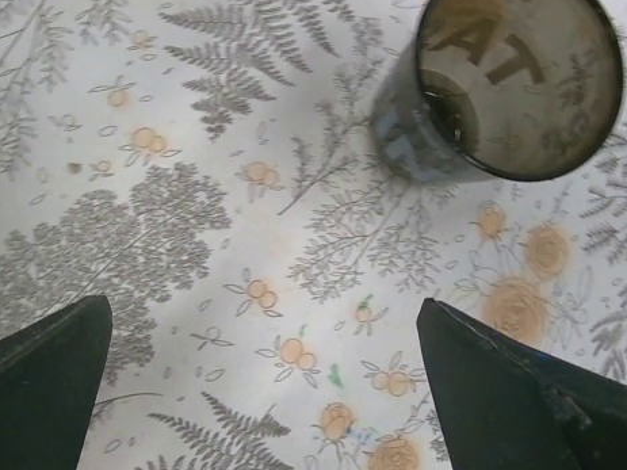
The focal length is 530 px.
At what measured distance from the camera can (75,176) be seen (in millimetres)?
255

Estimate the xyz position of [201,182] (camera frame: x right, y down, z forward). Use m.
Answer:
(-0.058, -0.027, 0.270)

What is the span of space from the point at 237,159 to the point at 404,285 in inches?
4.39

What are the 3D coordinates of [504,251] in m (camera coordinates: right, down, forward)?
(0.107, 0.009, 0.307)

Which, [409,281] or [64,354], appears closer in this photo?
[64,354]

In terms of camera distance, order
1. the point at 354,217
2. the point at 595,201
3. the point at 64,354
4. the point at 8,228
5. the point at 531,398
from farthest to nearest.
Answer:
the point at 595,201
the point at 354,217
the point at 8,228
the point at 64,354
the point at 531,398

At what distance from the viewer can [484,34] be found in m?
0.26

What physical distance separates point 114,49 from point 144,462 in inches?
8.18

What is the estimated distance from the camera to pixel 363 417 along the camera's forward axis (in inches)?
11.05

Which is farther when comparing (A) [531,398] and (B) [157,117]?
(B) [157,117]

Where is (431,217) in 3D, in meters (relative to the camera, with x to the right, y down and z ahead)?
(0.064, -0.010, 0.298)

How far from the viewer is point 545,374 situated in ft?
0.31

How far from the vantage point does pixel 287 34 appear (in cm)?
28.7

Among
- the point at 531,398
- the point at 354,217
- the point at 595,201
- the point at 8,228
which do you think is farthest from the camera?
the point at 595,201

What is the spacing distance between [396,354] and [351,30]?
0.582 ft

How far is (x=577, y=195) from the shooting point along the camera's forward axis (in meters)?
0.32

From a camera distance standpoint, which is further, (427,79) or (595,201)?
(595,201)

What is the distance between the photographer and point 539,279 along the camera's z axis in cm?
31.1

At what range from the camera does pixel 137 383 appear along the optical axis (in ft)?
0.83

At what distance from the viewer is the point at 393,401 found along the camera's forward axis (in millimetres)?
285

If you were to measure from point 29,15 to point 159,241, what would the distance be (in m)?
0.13

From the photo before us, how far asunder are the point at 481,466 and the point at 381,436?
18.3 cm

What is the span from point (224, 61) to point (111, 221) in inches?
4.00
